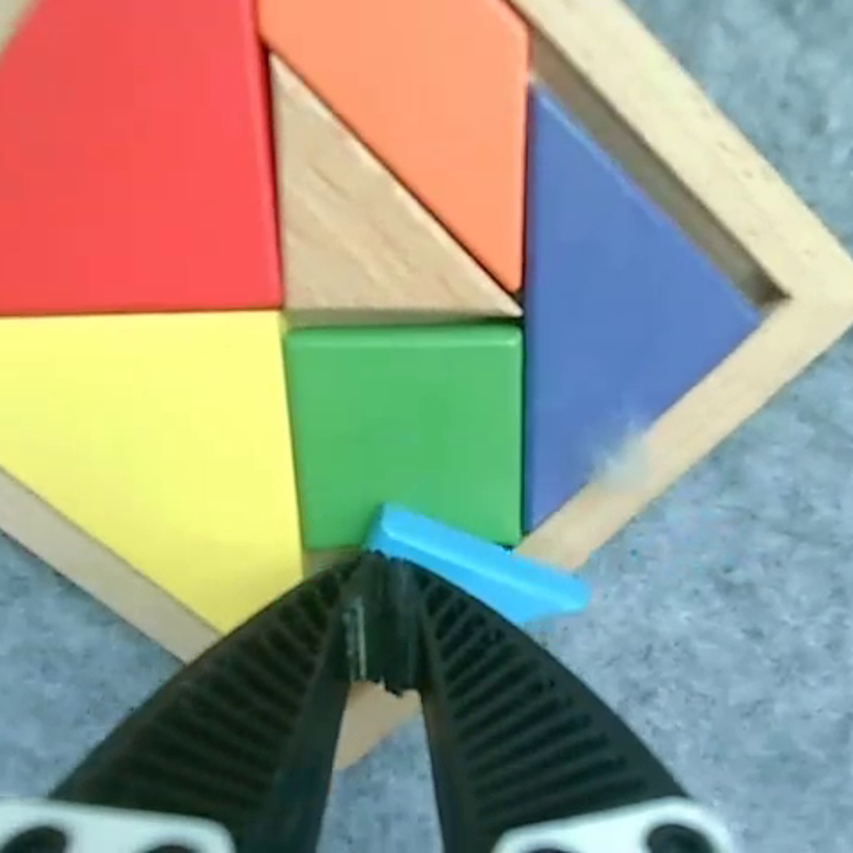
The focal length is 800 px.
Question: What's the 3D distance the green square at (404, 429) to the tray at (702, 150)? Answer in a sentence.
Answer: The real-world distance between the green square at (404, 429) and the tray at (702, 150) is approximately 2.1 inches.

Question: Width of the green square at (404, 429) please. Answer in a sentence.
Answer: To grasp the green square at (404, 429), the gripper must open about 1.3 inches.

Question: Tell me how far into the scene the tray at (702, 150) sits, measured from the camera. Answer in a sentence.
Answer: The z-distance from the camera to the tray at (702, 150) is 4.0 inches.

